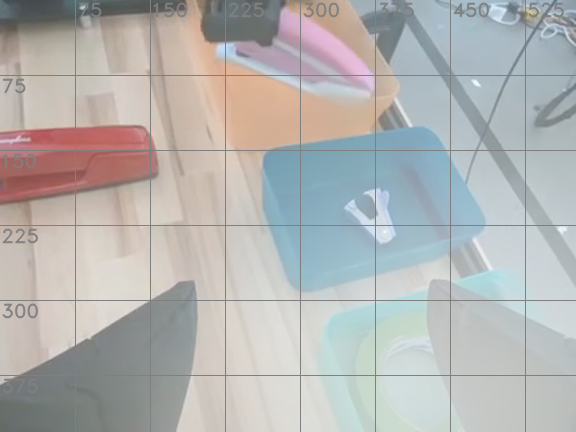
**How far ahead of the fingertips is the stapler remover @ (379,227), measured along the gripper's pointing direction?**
327 mm

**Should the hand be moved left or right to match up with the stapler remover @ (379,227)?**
right

